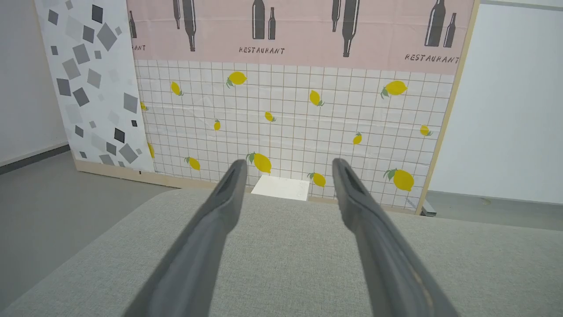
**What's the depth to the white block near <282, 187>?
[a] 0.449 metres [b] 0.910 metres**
[b]

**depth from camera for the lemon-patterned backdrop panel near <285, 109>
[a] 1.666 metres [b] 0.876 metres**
[b]

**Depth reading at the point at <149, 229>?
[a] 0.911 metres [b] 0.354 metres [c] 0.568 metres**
[b]

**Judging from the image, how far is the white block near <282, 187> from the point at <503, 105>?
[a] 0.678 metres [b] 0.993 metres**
[b]

